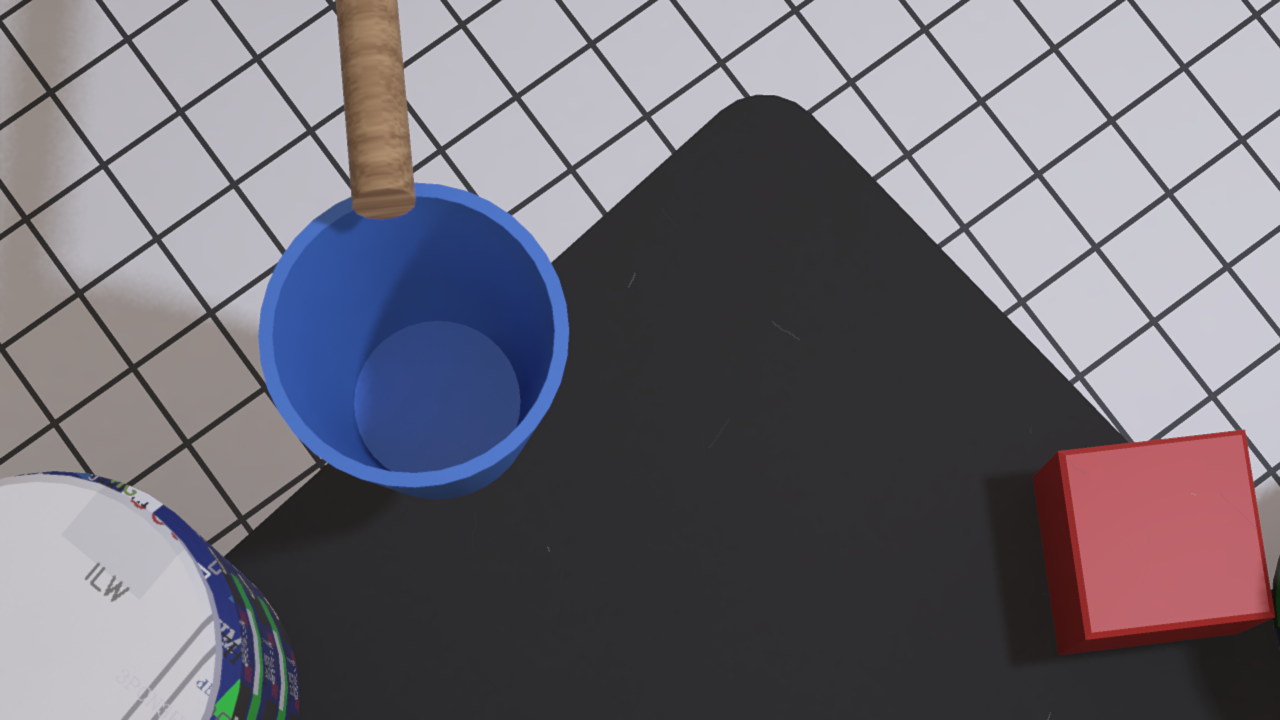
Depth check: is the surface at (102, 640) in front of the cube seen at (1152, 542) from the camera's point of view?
yes
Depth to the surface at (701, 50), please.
79 centimetres
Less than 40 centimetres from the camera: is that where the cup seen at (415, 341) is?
no
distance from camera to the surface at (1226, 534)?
72 centimetres
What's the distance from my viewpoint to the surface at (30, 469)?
77 centimetres
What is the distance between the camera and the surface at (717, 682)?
76 centimetres
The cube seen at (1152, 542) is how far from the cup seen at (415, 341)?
19 centimetres
